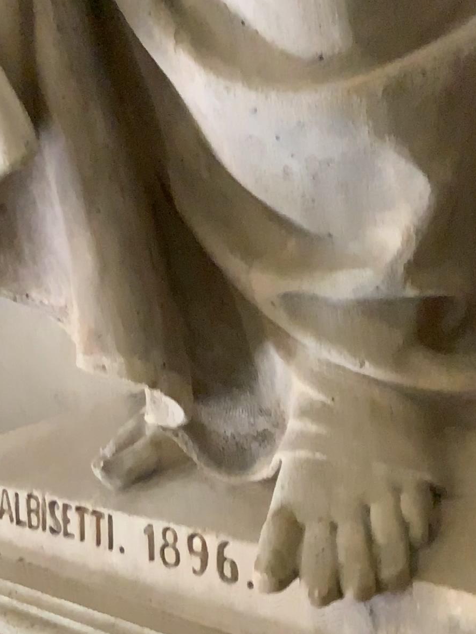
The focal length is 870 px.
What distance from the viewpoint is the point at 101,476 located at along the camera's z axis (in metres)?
1.33

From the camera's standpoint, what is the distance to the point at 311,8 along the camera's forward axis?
0.88 meters

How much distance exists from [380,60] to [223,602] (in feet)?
2.28

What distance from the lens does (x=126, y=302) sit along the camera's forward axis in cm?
106

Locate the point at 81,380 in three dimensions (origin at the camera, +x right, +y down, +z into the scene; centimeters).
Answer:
(-44, 18, 244)

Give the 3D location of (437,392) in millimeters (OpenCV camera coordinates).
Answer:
(244, 92, 1047)

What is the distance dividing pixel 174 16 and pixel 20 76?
214 mm

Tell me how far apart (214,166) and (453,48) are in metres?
0.34

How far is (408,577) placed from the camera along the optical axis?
3.06 feet

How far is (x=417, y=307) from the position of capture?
1.08 metres

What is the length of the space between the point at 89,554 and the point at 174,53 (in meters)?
0.74

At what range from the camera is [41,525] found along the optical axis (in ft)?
4.53

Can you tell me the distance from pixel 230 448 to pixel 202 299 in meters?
0.22

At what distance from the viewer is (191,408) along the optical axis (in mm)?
1176

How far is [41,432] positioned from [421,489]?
0.84 m

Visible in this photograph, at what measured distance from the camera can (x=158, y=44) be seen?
99 cm

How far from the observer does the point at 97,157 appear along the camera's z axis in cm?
107

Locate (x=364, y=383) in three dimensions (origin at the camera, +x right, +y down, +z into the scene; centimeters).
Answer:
(16, 8, 105)
